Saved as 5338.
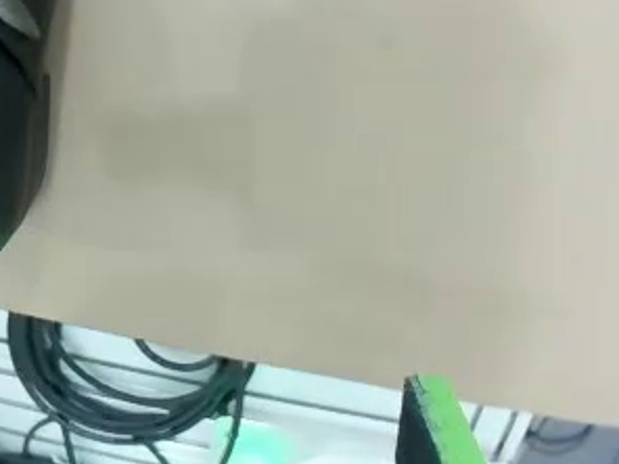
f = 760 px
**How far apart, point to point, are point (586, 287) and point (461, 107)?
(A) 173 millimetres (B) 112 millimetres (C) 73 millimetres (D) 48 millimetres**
B

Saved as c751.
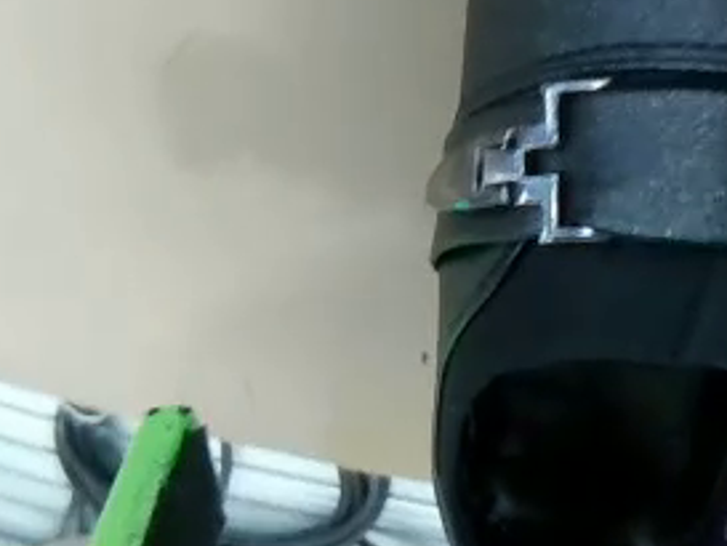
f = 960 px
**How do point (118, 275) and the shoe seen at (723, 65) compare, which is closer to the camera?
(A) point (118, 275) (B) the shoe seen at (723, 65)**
B

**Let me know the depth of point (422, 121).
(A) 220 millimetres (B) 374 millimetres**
A

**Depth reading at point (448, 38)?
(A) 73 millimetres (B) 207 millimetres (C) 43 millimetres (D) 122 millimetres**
B

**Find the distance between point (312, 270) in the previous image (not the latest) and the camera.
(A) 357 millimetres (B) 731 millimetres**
A

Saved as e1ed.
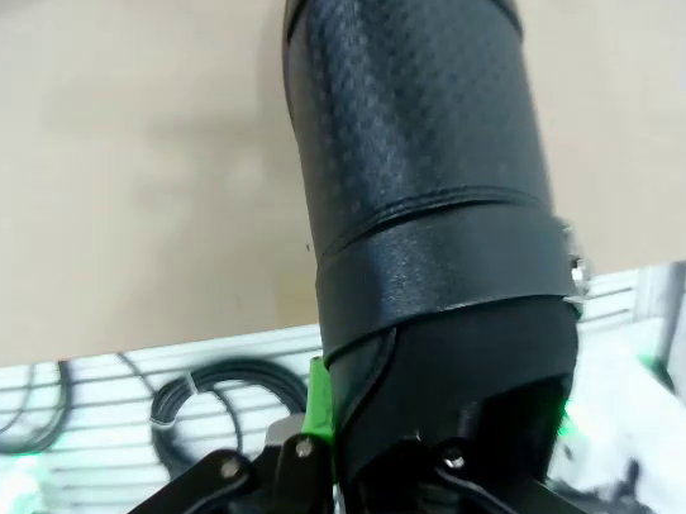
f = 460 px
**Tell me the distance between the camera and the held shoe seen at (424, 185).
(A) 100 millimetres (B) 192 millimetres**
A

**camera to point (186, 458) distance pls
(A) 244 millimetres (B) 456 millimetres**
B

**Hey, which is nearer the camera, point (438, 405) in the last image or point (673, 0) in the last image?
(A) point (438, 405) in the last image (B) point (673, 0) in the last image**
A

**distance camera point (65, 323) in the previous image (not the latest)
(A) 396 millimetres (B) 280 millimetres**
B

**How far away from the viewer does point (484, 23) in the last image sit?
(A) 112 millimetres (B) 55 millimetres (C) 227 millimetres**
A

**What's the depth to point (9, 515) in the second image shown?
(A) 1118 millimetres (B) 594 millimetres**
B

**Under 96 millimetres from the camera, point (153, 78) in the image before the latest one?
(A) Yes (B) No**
B

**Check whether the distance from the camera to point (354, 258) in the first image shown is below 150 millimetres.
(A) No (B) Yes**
A

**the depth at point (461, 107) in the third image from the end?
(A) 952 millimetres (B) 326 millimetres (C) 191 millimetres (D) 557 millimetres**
B

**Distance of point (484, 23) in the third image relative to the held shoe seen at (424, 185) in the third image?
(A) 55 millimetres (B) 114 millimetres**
A

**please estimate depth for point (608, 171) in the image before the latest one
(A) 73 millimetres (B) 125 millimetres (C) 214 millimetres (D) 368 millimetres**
B

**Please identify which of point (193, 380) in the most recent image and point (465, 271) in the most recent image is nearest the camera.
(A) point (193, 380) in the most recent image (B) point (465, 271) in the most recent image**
B

